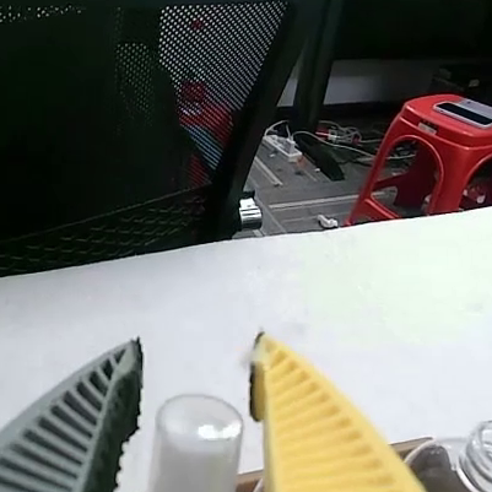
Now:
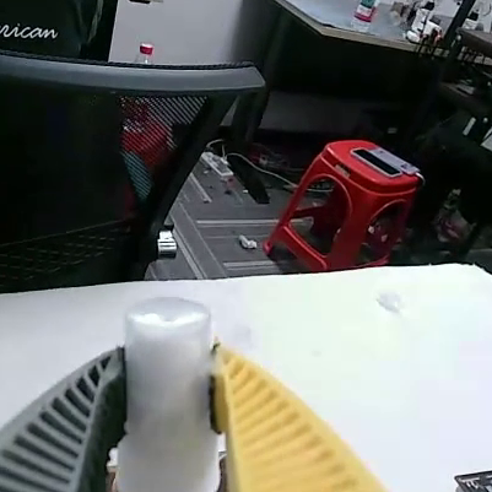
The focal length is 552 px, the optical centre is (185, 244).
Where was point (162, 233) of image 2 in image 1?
[243, 201]
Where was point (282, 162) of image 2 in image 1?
[353, 135]
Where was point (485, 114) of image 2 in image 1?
out of view
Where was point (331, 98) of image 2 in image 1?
[400, 59]
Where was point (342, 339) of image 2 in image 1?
out of view
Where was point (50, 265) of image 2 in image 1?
[121, 247]
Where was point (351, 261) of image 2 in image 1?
hidden
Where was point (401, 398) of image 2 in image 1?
out of view
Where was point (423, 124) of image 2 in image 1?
out of view
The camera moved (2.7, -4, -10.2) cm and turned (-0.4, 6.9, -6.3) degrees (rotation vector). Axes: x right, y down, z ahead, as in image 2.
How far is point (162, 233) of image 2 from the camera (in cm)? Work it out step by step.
Same point in image 1: (243, 201)
Lens distortion: small
With the camera's turn undone = (243, 201) rotated by (0.4, -6.9, 6.3) degrees = (181, 200)
Disparity in y = 200 - 233 = -33 px
Pixels from centre = 200 - 244 = -44 px
Depth = (focal length · move down - pixels from centre · move ahead) / disparity = (552 · (-4) - (-44) · (-10.2)) / (-33) = (-2208 - 448.8) / (-33) = -2656.8 / (-33) = 80.5 cm
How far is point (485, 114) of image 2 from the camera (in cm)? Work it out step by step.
Same point in image 1: out of view, so can't triangulate
Estimated depth ≈ 172.4 cm
